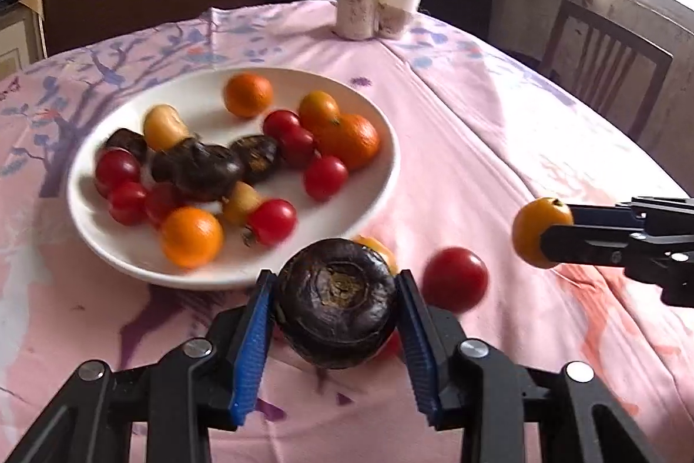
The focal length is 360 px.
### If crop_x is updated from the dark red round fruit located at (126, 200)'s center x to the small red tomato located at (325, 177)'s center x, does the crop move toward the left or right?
right

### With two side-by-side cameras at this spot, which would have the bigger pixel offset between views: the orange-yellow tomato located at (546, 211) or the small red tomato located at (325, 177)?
the orange-yellow tomato

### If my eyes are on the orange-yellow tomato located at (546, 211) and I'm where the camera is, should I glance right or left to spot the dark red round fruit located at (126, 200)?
left

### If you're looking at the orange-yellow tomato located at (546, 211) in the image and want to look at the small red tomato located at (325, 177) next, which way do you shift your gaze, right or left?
left

